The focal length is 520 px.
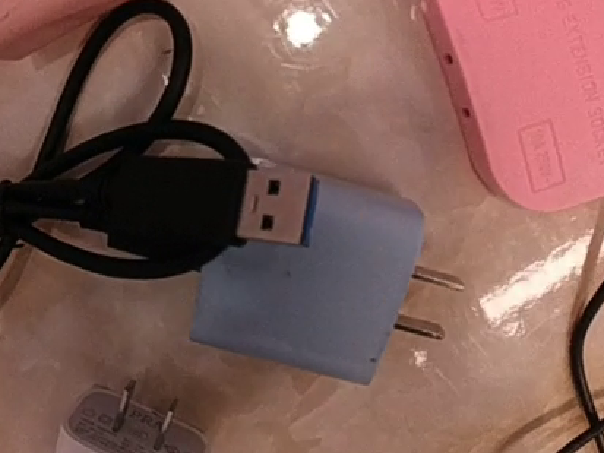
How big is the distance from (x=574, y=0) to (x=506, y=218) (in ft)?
0.18

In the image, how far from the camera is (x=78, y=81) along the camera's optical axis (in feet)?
0.39

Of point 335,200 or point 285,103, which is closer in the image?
point 335,200

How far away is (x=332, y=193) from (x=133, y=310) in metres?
0.07

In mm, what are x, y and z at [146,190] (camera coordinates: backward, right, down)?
(-98, -30, -7)

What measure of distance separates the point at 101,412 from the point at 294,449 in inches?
2.30

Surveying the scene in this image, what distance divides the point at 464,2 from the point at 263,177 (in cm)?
5.8

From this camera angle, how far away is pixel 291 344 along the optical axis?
0.350 feet

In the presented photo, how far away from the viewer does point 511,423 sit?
0.457 ft

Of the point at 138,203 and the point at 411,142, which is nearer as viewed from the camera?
the point at 138,203

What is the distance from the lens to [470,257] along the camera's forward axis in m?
0.13

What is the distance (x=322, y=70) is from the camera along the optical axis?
0.12 m

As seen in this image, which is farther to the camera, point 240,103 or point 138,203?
point 240,103

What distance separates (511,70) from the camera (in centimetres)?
10.1

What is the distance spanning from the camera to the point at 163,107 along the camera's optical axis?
0.11 metres

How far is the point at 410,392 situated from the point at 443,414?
0.044ft

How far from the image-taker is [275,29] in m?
0.12

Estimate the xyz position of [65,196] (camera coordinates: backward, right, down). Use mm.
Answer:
(-110, -54, -7)

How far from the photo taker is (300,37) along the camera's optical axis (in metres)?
0.12

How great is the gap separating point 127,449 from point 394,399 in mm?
75

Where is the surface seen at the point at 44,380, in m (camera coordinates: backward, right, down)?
(-0.146, -0.082, 0.049)
